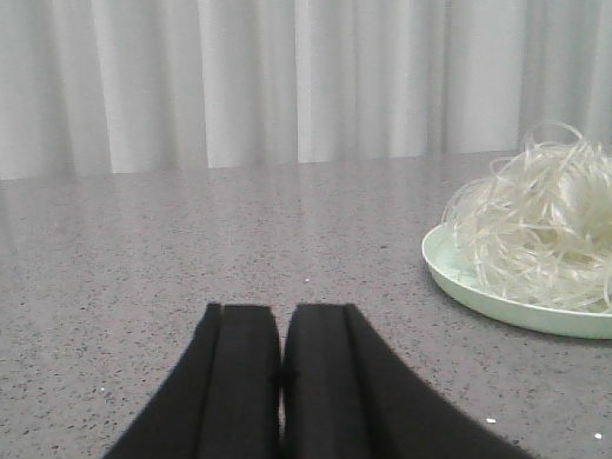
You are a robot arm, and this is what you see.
The scene depth at the point at (71, 400) is 0.30 metres.
Measured from the camera, the farther of the point at (186, 261) and the point at (577, 74) is the point at (577, 74).
Of the point at (406, 254) and the point at (376, 432), the camera is farther from the point at (406, 254).
